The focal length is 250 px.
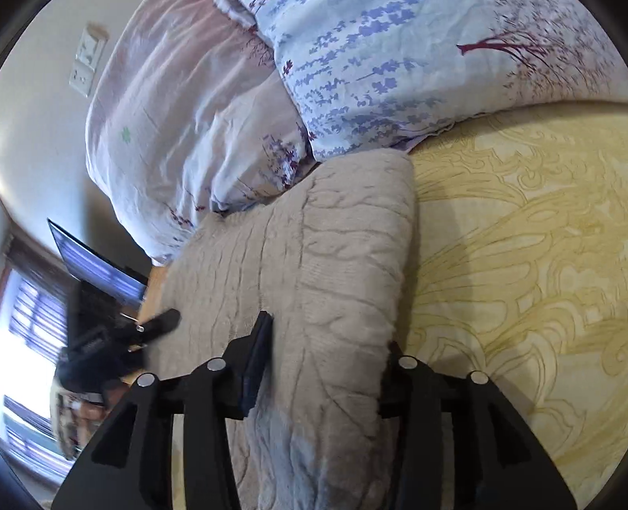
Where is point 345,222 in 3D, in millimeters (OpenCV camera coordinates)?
(14, -15, 110)

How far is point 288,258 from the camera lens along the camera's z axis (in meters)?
0.122

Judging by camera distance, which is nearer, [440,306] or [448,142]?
[440,306]

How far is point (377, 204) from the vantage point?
0.105 m

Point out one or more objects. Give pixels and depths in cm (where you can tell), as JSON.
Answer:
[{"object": "wall switch", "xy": [87, 61]}, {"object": "dark screen", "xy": [95, 268]}, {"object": "window", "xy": [24, 335]}, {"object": "yellow bedspread", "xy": [513, 256], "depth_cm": 9.1}]

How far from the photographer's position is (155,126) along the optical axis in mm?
224

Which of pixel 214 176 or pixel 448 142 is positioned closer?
pixel 448 142

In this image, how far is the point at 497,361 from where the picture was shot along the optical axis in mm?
76

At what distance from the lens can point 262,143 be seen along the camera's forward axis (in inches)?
8.87

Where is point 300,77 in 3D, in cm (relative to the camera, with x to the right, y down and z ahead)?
(-1.1, -14.2, 15.9)

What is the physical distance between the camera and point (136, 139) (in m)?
0.233

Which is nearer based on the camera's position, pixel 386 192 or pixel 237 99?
pixel 386 192

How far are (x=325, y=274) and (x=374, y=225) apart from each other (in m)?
0.029

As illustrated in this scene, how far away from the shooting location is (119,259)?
772 mm

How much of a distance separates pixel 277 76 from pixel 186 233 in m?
0.281

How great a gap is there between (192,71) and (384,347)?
0.295 metres

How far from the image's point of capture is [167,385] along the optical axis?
7.0 cm

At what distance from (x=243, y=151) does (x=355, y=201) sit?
170 mm
